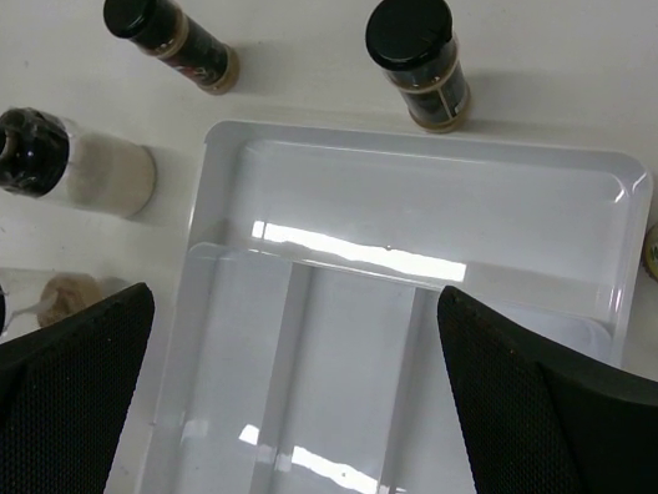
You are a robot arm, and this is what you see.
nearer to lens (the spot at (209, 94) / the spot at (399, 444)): the spot at (399, 444)
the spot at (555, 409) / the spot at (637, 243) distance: 7.9 inches
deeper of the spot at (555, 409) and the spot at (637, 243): the spot at (637, 243)
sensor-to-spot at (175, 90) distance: 16.0 inches
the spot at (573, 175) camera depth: 11.4 inches
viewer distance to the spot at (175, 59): 13.0 inches
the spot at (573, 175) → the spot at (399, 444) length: 7.7 inches
